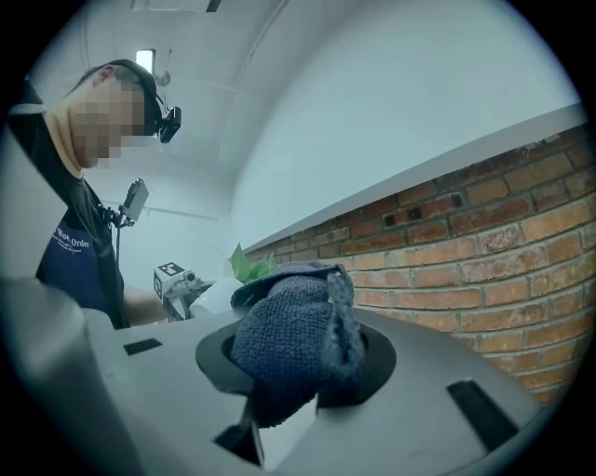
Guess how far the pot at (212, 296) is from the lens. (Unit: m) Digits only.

0.228

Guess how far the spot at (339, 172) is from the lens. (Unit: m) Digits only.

0.410

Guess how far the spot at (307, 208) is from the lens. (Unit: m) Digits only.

0.522

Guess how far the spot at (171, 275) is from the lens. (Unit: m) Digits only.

0.252

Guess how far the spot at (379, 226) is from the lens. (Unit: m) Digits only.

0.427

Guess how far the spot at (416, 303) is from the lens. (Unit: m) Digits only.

0.295

